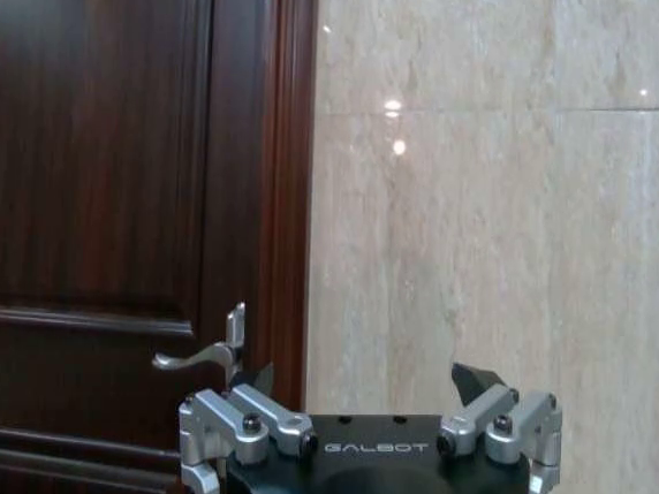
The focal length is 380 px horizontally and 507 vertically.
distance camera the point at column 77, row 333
Around 0.575 metres
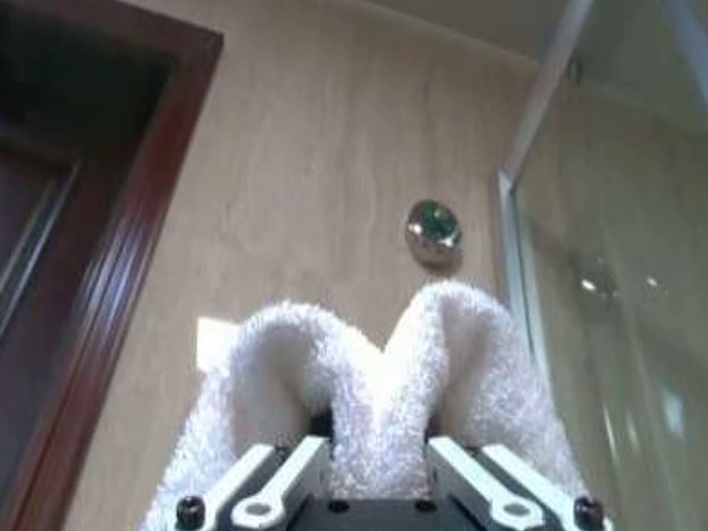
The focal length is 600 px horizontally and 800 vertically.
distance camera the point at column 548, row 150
Around 0.946 metres
